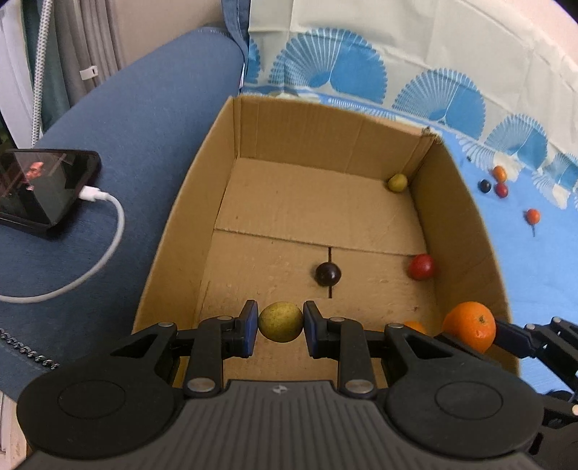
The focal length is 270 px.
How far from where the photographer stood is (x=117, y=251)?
0.173 meters

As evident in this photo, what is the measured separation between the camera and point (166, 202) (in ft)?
0.756

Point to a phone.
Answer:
(43, 188)

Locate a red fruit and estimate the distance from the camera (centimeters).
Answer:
[421, 266], 27.6 centimeters

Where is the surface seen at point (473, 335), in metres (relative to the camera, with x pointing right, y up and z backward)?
(0.116, -0.056, -0.124)

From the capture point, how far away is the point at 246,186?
13.31 inches

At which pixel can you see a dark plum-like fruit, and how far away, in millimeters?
[328, 274], 267 millimeters

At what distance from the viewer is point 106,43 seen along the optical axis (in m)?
0.510

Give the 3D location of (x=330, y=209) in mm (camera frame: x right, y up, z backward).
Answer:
(62, 41, -333)

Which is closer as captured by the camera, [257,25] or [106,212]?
[106,212]

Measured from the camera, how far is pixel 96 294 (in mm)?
153

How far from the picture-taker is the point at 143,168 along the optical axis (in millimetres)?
209

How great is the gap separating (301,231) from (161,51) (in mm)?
386

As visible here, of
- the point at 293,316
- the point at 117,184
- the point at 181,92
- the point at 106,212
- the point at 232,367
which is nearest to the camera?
the point at 293,316

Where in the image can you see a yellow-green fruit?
(281, 322)

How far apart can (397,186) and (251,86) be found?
1.254 feet

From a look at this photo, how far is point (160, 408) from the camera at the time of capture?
0.048 meters

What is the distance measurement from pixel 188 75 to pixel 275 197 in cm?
21.7

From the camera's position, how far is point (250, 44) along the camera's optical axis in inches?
17.86

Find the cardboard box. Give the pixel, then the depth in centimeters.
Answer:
[173, 231], 18.4 centimeters

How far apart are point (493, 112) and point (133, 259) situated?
2.646ft

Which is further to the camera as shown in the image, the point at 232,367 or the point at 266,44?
the point at 266,44
